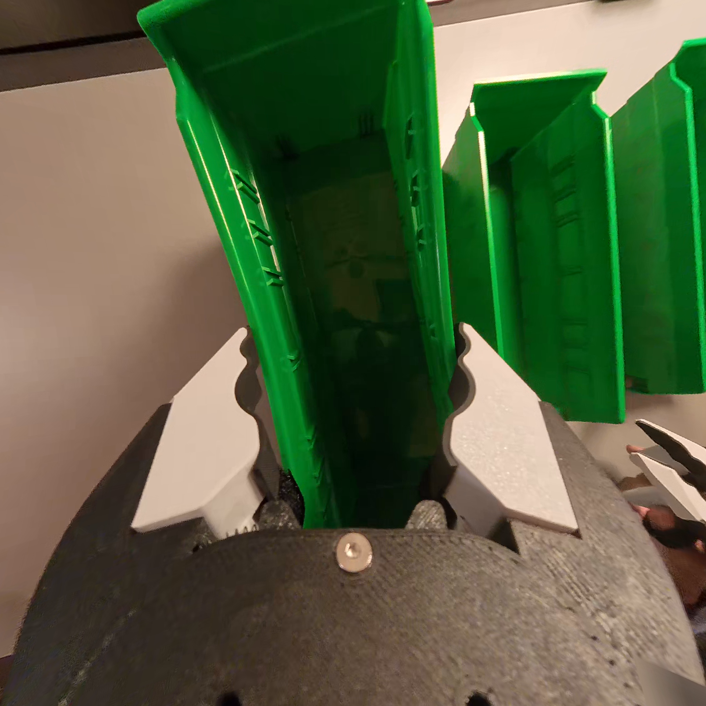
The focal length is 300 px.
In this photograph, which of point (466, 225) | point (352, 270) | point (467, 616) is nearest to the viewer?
point (467, 616)

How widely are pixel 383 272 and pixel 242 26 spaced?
13.4 cm

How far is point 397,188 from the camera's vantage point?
0.615 ft

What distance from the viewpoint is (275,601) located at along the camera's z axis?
0.045 meters

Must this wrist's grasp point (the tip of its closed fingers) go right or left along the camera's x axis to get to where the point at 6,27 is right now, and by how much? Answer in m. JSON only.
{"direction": "left", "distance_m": 0.324}

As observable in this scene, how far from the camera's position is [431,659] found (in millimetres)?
40

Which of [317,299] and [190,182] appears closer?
[317,299]

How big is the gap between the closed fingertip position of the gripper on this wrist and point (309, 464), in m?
0.080

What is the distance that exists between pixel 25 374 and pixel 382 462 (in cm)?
37.4

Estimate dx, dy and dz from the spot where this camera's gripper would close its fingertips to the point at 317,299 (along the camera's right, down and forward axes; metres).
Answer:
(-0.026, -0.023, 0.065)

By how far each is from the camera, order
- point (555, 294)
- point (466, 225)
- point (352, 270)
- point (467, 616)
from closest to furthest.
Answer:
1. point (467, 616)
2. point (352, 270)
3. point (466, 225)
4. point (555, 294)

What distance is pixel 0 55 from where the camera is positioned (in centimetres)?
27.8

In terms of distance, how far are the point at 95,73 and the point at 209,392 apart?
400 millimetres

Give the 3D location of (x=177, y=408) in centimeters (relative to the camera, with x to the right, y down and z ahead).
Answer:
(-5.0, 1.6, 8.4)

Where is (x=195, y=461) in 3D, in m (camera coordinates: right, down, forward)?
(-0.037, 0.026, 0.070)

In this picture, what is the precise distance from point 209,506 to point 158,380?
0.311 meters

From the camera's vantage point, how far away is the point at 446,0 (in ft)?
0.999

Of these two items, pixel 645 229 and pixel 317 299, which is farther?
pixel 645 229

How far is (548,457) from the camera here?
0.070 m

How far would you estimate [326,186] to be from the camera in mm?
203

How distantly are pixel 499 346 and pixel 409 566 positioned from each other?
224mm

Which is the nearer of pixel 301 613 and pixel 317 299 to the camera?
pixel 301 613

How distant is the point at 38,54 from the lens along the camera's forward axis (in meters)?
0.281

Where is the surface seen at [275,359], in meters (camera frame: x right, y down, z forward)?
(-0.036, 0.003, 0.140)

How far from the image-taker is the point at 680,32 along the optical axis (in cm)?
32.7

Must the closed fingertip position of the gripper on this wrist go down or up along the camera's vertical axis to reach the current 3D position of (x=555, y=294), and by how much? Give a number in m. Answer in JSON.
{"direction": "up", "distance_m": 0.042}

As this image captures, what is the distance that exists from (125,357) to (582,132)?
47.4 centimetres
